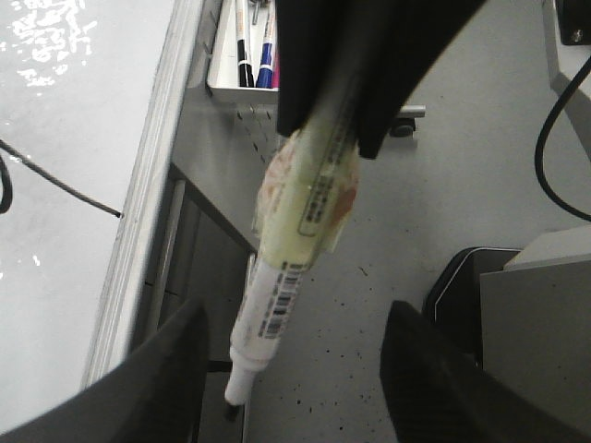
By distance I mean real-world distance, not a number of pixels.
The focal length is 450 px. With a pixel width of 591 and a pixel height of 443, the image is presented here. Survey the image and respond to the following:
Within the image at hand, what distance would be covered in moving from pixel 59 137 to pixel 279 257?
0.604 feet

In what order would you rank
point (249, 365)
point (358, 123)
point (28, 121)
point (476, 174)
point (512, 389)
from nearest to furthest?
point (358, 123), point (249, 365), point (28, 121), point (512, 389), point (476, 174)

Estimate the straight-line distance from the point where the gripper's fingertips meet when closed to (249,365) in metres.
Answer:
0.028

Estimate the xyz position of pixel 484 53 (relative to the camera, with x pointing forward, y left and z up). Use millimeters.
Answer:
(1238, -507, 405)

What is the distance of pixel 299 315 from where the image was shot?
1.051m

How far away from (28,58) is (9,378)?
16.4 centimetres

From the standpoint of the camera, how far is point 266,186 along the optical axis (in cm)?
13.2

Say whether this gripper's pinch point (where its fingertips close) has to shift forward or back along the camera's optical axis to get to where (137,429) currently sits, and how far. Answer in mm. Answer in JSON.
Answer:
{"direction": "back", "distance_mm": 52}

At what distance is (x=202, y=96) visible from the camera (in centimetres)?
45.7

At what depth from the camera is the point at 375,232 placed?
3.609 feet

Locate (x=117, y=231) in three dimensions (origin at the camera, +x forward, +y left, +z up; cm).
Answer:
(26.2, 10.2, -1.6)

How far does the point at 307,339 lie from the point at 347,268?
0.188 meters

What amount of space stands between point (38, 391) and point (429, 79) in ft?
3.936

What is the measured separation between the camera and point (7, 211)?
0.745 ft

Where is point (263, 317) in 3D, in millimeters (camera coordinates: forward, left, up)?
(131, 9, -33)

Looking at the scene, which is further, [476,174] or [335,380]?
[476,174]

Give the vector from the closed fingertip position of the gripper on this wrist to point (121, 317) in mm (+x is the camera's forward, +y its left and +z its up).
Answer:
(134, 95, -29)

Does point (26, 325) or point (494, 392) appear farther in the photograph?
point (26, 325)

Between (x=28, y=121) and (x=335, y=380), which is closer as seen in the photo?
(x=28, y=121)

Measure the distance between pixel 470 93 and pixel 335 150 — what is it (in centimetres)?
120.2

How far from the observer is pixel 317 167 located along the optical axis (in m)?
0.117

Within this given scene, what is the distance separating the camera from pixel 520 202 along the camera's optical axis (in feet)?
3.524

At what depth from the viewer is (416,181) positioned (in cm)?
113.2

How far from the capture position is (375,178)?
115.3 cm

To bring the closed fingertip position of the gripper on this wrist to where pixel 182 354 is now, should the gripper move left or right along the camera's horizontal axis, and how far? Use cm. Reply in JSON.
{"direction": "left", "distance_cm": 2.2}

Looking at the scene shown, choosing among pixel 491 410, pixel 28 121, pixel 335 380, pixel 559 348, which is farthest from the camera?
pixel 335 380

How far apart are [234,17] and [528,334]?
1.905ft
